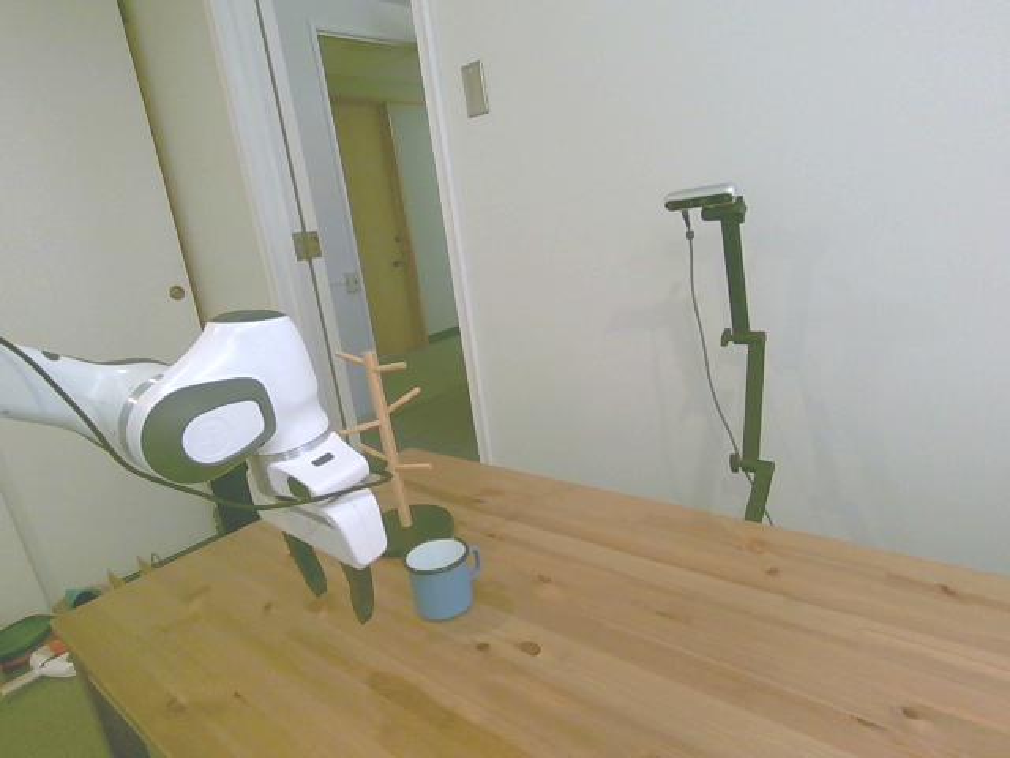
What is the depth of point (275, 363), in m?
0.572
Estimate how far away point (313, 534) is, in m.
0.644
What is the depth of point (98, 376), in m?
0.566
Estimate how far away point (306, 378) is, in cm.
60.0
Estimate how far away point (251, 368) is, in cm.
55.8
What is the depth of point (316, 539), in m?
0.643
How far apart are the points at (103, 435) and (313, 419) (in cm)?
18.1
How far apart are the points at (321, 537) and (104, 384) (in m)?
0.246
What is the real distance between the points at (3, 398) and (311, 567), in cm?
34.7
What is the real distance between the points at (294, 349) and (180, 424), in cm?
12.4
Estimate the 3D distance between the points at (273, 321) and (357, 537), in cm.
21.7
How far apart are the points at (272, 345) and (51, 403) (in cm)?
18.7
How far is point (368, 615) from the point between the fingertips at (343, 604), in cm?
4.8
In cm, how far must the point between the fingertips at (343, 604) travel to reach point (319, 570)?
4.9
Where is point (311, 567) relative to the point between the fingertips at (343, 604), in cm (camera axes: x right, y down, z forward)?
-3.9, -3.8, 1.0
